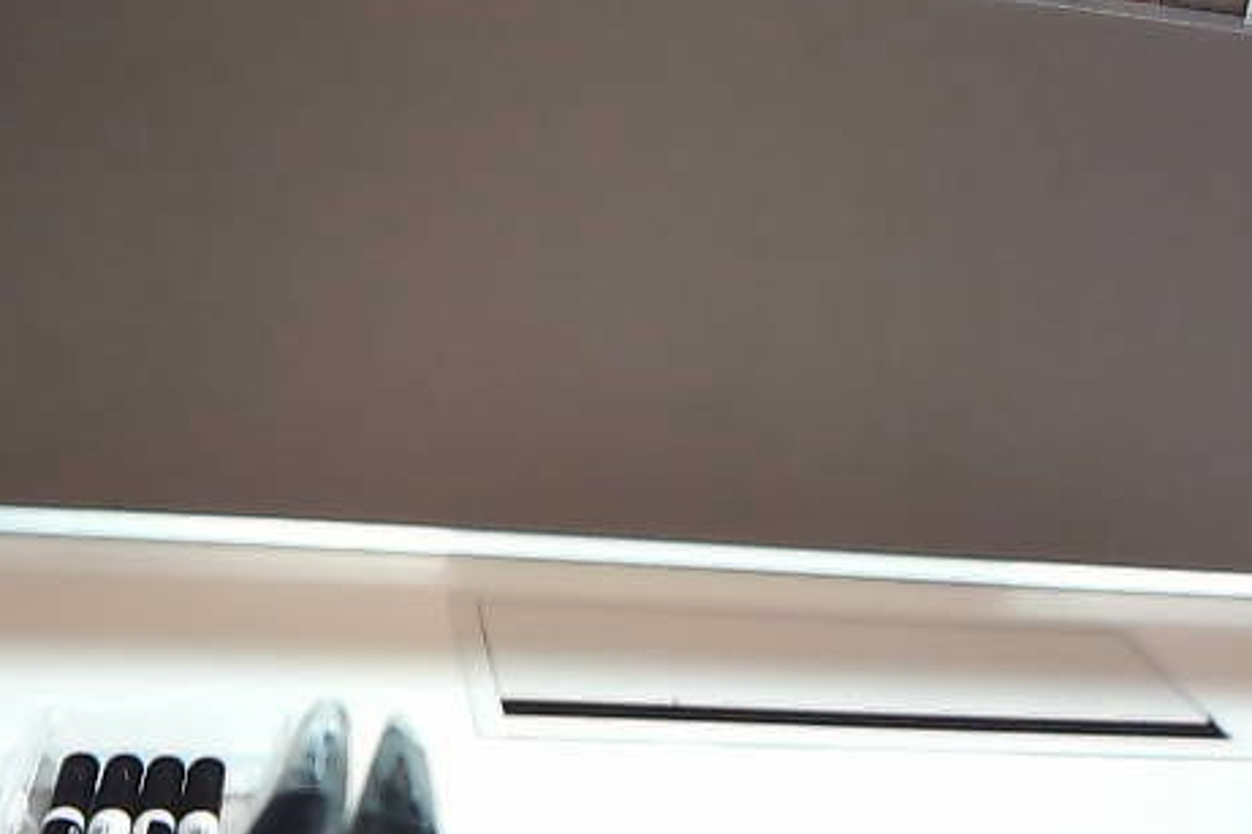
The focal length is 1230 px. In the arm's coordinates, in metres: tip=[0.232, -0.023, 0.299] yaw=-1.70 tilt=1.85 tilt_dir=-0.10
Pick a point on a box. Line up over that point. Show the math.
Box: pixel (31, 819)
Going straight down, the gripper lands: below the image
Gap right in the image ≈ -0.130 m
Gap up in the image ≈ 0.325 m
Image right, in the arm's axes = (cos(yaw), sin(yaw)) = (cos(-1.70), sin(-1.70)) = (-0.129, -0.992)
Image up, in the arm's axes = (-sin(yaw), cos(yaw)) = (0.992, -0.129)
Move = gap right * image right + gap up * image up = -0.130 * (-0.129, -0.992) + 0.325 * (0.992, -0.129) = (0.339, 0.087) m
New position = tip + move = (0.232, -0.023) + (0.339, 0.087) = (0.571, 0.064) m
Distance to move = sqrt(0.339^2 + 0.087^2) = 0.350 m
Lined up to begin with (within 0.02 m)? 0.350 >= 0.02, so no
